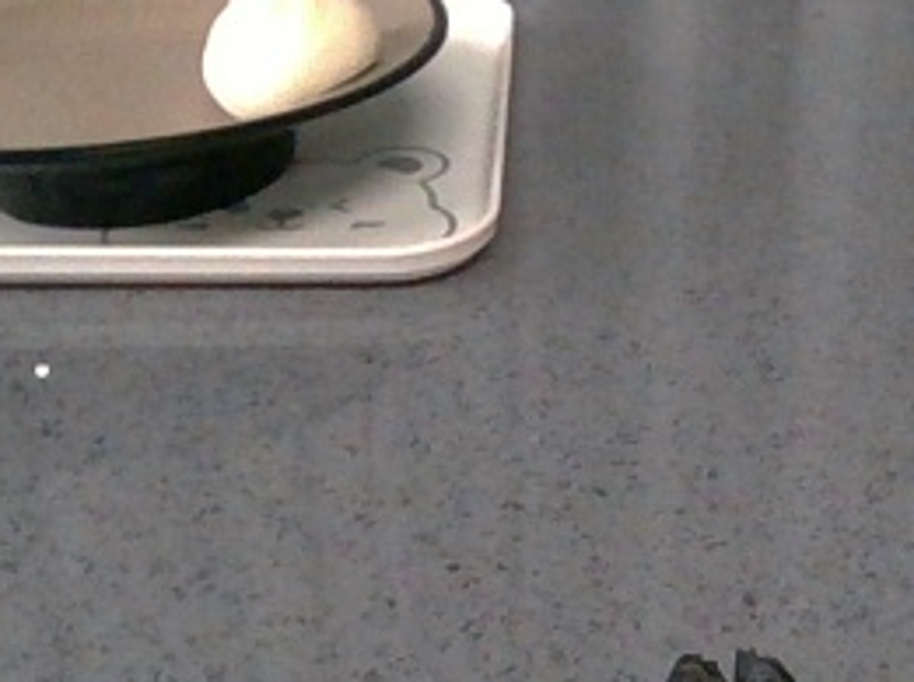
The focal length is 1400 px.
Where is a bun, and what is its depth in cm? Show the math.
Position in the image: (292, 47)
Edge pixels: (204, 76), (365, 7)
Apparent size = sqrt((365 - 204)^2 + (76 - 7)^2) = 175 px
Real size ≈ 5.8 cm
Distance from the camera = focal length * real size / apparent size = 1400 * 5.8 / 175 = 46.4 cm
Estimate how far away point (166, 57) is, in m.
0.547
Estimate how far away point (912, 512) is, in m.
0.330
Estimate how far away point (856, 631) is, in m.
0.294
